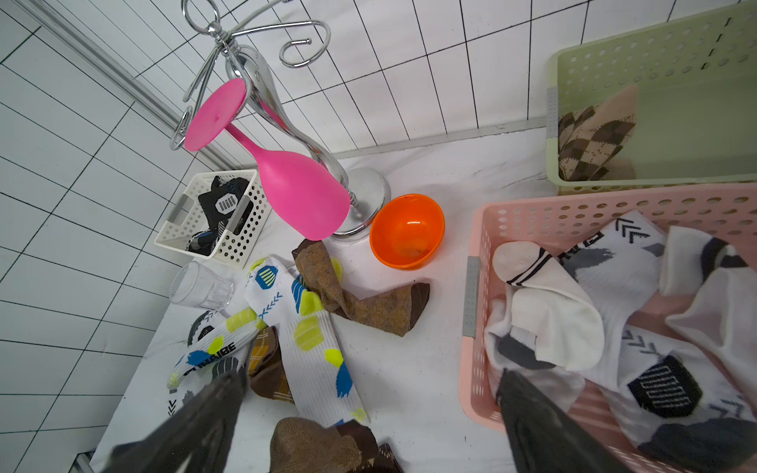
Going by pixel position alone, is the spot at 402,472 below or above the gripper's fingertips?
below
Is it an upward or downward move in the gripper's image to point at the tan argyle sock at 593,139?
up
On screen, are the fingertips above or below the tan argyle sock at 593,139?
below
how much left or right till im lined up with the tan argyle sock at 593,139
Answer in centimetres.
right 24.4 cm
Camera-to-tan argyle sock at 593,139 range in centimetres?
28.7 cm
